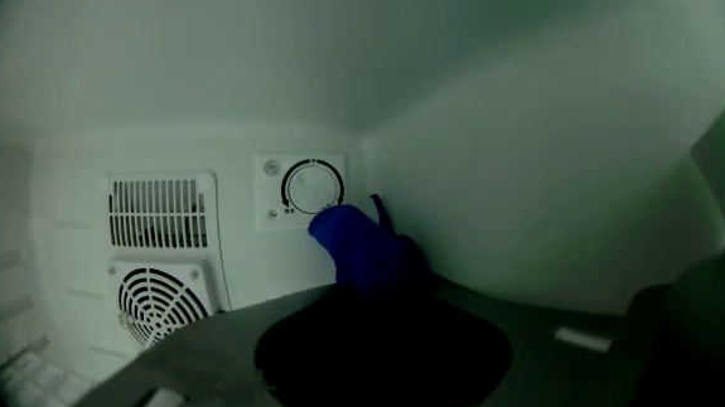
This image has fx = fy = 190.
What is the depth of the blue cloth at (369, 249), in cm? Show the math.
Real size ≈ 5.5 cm
Edge pixels: (343, 204), (395, 294)
Size in pixels = √((395 − 343)² + (294 − 204)²) = 104 px
Depth = focal length × real size / size in pixels = 190 × 5.5 / 104 = 10.0 cm
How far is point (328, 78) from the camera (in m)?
0.084
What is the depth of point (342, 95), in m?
0.100
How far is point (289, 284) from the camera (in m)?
0.121
